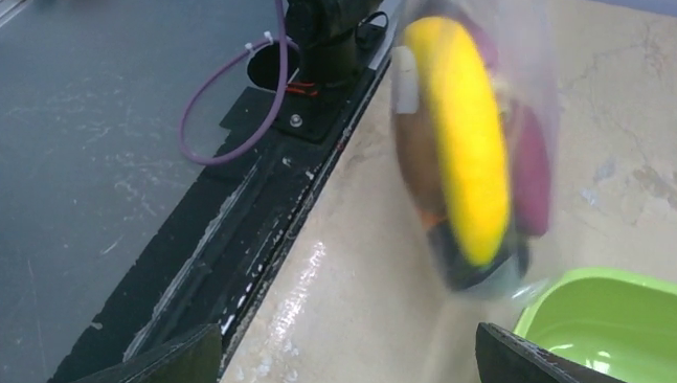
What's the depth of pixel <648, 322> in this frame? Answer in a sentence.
The depth of pixel <648, 322> is 321 mm.

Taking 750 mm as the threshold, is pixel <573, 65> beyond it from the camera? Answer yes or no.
No

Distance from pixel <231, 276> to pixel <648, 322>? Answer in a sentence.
Pixel <231, 276> lies at a distance from pixel <648, 322> of about 339 mm.

